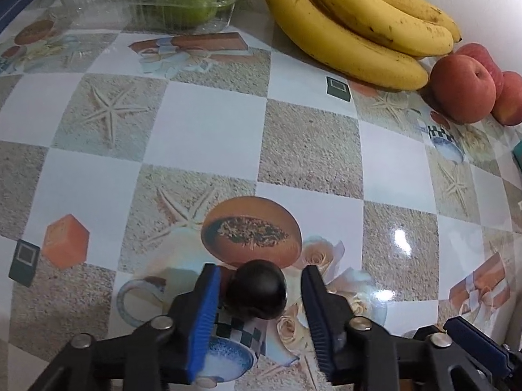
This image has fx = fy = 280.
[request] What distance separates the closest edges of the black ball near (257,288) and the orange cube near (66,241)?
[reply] Approximately 75 millimetres
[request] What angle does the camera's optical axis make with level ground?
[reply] Approximately 67 deg
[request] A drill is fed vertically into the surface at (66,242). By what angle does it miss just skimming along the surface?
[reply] Approximately 89 deg
